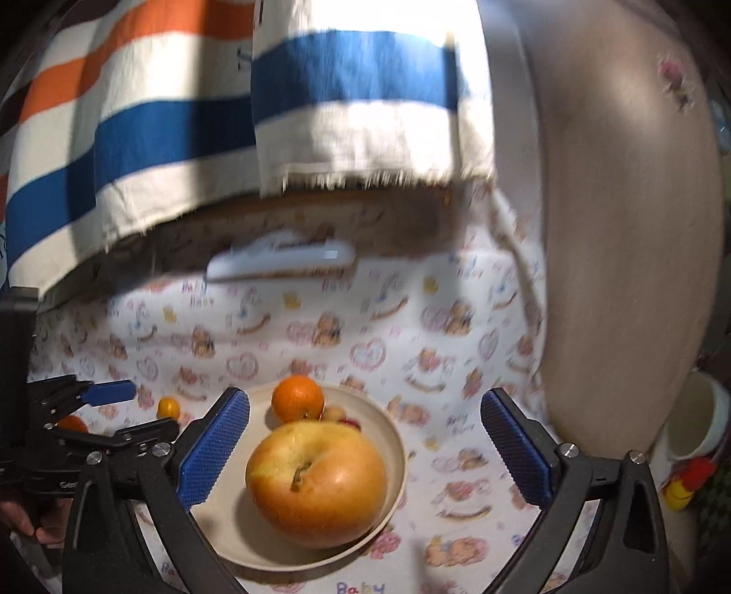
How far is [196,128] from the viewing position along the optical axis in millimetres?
186

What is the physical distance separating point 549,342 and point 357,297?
0.211 m

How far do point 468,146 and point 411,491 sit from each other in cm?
26.8

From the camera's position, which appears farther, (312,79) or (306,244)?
(306,244)

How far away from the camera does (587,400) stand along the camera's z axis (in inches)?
7.75

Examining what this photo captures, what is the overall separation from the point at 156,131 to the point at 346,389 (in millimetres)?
296

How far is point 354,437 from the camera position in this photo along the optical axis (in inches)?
6.02

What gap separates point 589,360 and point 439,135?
0.235 m

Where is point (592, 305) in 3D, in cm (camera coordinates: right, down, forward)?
(20.7, -0.2, 19.4)

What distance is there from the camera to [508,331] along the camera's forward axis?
0.285 m

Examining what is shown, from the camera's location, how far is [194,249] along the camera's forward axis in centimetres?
31.8

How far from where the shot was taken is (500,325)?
0.280 m

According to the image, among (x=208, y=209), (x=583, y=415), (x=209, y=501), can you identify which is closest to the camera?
(x=209, y=501)

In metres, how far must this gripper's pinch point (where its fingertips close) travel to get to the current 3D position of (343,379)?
0.163

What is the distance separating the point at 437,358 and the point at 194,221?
35.8cm

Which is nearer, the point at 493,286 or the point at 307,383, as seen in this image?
the point at 307,383

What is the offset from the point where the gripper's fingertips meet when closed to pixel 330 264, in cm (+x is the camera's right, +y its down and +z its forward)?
(-3.0, -7.2, 9.9)

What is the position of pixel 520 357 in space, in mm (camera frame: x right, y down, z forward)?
(182, 59, 291)

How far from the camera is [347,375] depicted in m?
0.285

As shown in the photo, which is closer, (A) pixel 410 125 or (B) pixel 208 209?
(A) pixel 410 125

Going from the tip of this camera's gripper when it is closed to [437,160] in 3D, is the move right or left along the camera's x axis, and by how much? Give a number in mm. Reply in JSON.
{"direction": "right", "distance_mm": 49}

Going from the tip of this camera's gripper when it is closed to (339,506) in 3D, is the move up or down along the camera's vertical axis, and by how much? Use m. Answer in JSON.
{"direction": "down", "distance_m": 0.060}

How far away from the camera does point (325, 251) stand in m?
0.228

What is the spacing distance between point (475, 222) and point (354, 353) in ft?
0.709

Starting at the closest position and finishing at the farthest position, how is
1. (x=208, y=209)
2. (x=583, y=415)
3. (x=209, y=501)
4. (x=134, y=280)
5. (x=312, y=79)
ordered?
(x=312, y=79)
(x=209, y=501)
(x=583, y=415)
(x=134, y=280)
(x=208, y=209)

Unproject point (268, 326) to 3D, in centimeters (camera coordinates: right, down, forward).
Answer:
(-9.2, 1.7, 25.5)

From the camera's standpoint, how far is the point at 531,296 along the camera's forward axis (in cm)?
26.6
